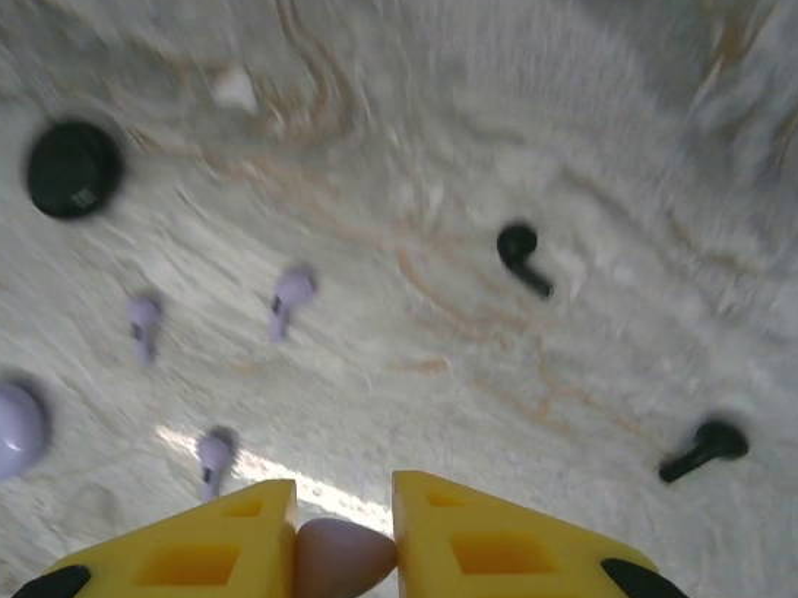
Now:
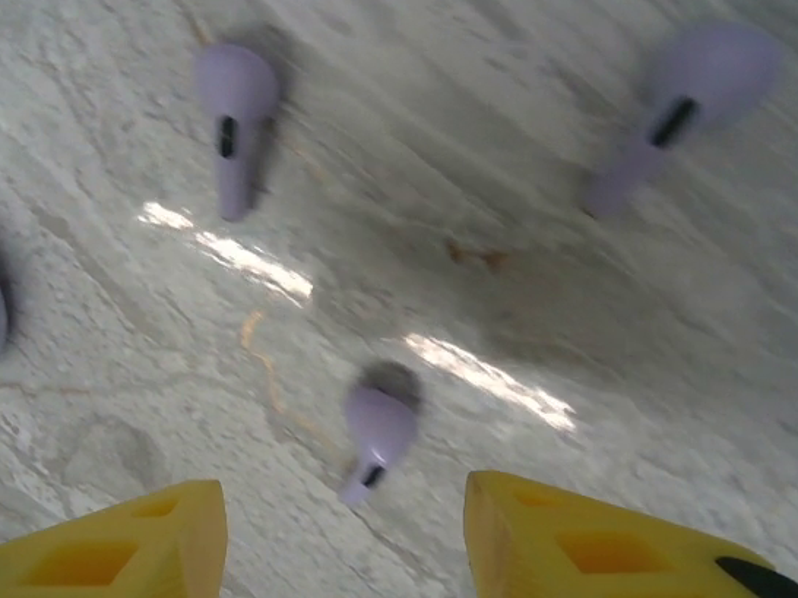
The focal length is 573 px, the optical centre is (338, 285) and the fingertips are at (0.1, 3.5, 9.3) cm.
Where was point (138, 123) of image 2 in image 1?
[107, 333]
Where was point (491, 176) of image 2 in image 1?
[240, 334]
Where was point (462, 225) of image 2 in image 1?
[234, 356]
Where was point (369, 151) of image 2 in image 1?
[196, 332]
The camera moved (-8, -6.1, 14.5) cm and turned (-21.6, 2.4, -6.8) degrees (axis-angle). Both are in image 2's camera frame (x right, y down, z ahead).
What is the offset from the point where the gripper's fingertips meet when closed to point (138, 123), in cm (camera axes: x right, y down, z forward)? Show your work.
Same point in image 1: (107, 333)
Lens distortion: small
Corrected for the turn = (107, 333) rotated by (21.6, -2.4, 6.8) degrees = (75, 79)
Parallax in x = 75 - 138 = -63 px
Pixels from centre = 75 - 338 = -263 px
Depth = (focal length * move right - pixels from centre * move ahead) / parallax = (573 * (-8) - (-263) * 14.5) / (-63) = (-4584 - (-3813.5)) / (-63) = -770.5 / (-63) = 12.2 cm
Right of the camera = (x - centre x) * depth / focal length = (138 - 338) * 12.2 / 573 = -4.3 cm
Down from the camera = (y - centre y) * depth / focal length = (123 - 285) * 12.2 / 573 = -3.4 cm
From the fingertips = (right, down, depth) - fingertips = (-4.3, -3.4, 12.2) - (0.1, 3.5, 9.3) = (-4.4, -6.9, 2.9) cm
Between the fingers? no
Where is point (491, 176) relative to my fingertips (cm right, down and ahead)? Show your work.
Same point in image 1: (240, 334)
Lens distortion: small
Corrected for the turn = (240, 334) rotated by (21.6, -2.4, 6.8) degrees = (218, 98)
Parallax in x = 218 - 491 = -273 px
Pixels from centre = 218 - 338 = -120 px
Depth = (focal length * move right - pixels from centre * move ahead) / parallax = (573 * (-8) - (-120) * 14.5) / (-273) = (-4584 - (-1740)) / (-273) = -2844 / (-273) = 10.4 cm
Right of the camera = (x - centre x) * depth / focal length = (491 - 338) * 10.4 / 573 = 2.8 cm
Down from the camera = (y - centre y) * depth / focal length = (176 - 285) * 10.4 / 573 = -2.0 cm
From the fingertips = (right, down, depth) - fingertips = (2.8, -2.0, 10.4) - (0.1, 3.5, 9.3) = (2.7, -5.5, 1.1) cm
Between the fingers? no
